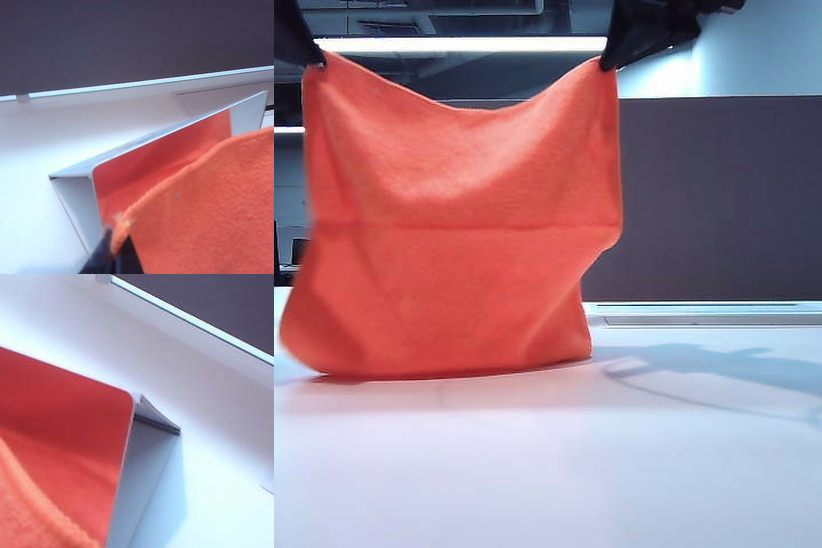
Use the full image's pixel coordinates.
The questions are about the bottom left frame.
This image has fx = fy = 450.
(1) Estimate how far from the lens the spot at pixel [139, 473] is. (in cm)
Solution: about 41.6 cm
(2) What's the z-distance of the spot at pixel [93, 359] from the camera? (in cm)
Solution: about 50.8 cm
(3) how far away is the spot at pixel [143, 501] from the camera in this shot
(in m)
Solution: about 0.402 m
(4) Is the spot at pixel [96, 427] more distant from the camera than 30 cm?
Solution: no
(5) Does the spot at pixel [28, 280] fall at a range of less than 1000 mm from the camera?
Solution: yes
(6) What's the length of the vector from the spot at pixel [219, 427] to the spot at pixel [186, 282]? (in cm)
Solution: about 16.9 cm
